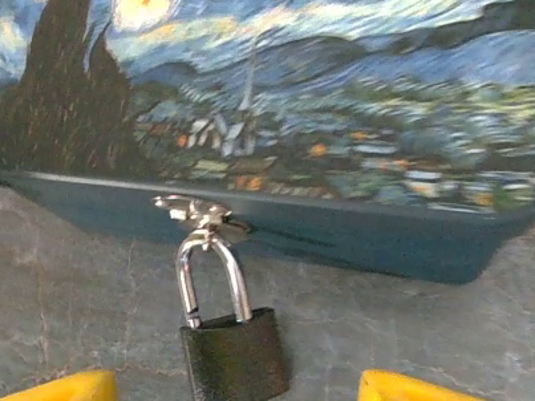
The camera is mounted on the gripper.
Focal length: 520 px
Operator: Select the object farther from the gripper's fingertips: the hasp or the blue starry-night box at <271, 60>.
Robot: the blue starry-night box
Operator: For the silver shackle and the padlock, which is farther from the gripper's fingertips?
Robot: the silver shackle
